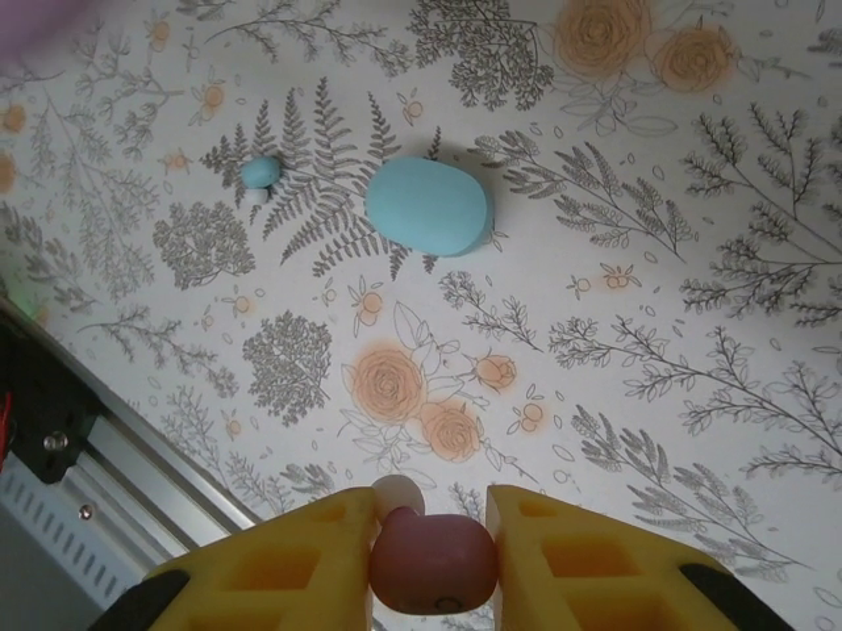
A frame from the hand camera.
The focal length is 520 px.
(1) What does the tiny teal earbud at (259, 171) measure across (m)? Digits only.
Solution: 0.02
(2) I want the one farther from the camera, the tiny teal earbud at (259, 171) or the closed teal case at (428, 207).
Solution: tiny teal earbud
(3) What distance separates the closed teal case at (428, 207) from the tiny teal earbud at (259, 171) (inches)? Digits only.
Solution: 4
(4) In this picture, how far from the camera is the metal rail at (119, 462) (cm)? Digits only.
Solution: 33
